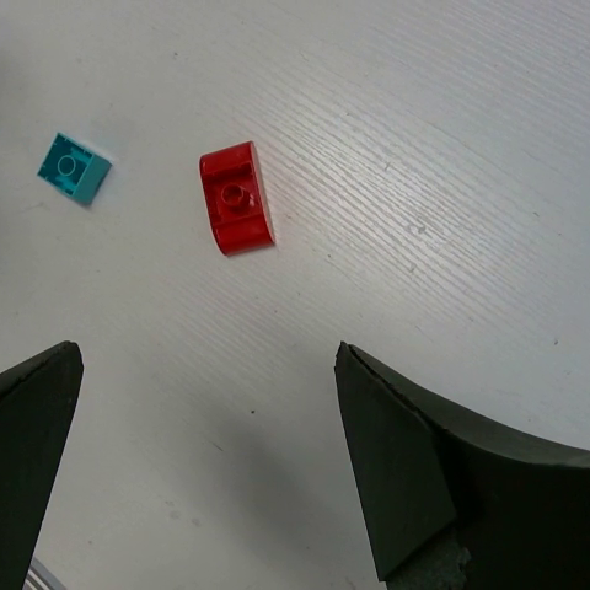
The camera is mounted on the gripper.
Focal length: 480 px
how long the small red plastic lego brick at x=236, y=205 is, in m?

0.060 metres.

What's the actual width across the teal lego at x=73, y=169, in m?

0.038 metres.

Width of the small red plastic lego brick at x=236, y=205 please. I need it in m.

0.034 metres.

